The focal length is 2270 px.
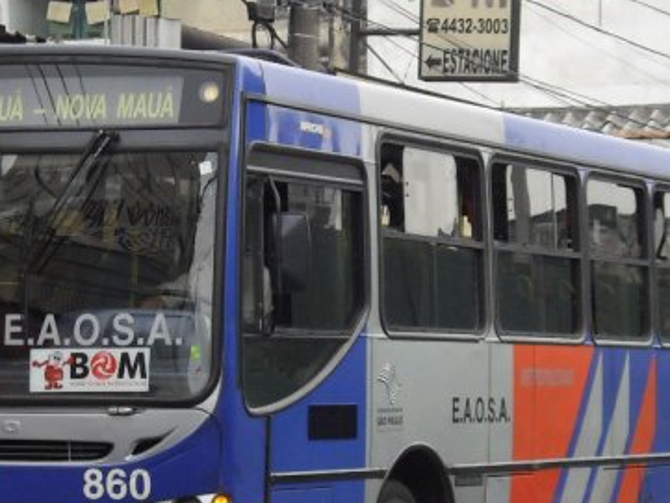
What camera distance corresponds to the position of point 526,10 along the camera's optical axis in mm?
48003

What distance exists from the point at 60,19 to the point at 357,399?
38290 mm

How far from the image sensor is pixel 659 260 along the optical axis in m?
15.2

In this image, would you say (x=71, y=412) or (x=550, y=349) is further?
(x=550, y=349)

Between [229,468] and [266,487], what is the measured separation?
35 centimetres

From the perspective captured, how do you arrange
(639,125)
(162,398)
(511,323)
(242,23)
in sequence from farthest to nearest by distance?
1. (242,23)
2. (639,125)
3. (511,323)
4. (162,398)

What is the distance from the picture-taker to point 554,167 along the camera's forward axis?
1389cm

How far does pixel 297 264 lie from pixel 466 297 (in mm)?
2289

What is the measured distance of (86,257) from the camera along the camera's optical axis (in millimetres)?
10486

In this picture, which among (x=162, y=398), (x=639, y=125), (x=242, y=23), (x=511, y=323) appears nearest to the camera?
(x=162, y=398)

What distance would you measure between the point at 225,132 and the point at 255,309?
2.72ft

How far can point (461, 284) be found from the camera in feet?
41.7

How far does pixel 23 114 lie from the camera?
35.4ft

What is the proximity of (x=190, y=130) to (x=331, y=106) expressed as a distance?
1169mm

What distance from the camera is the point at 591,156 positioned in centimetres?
1437

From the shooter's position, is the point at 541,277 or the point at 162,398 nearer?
the point at 162,398

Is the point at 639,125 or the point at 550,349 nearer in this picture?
the point at 550,349

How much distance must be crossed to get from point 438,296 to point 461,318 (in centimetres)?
29

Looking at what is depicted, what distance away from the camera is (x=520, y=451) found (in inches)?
522

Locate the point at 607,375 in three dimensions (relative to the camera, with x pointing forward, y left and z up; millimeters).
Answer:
(14389, -1725, -786)

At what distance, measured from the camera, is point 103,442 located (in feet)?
33.6

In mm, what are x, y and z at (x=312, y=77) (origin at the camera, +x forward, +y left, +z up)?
(11431, 112, 878)

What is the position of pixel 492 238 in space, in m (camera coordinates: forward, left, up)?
(13.05, -0.91, 0.07)
